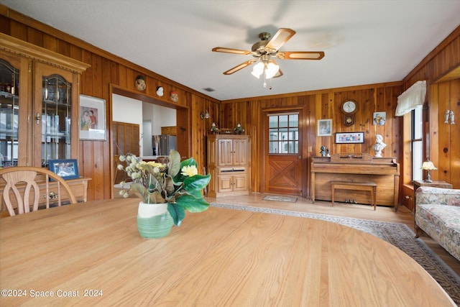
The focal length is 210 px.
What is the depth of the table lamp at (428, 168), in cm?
268.4
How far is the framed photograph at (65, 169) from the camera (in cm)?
212.4
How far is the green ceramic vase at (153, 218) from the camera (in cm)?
79.3
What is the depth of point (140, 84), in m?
3.24
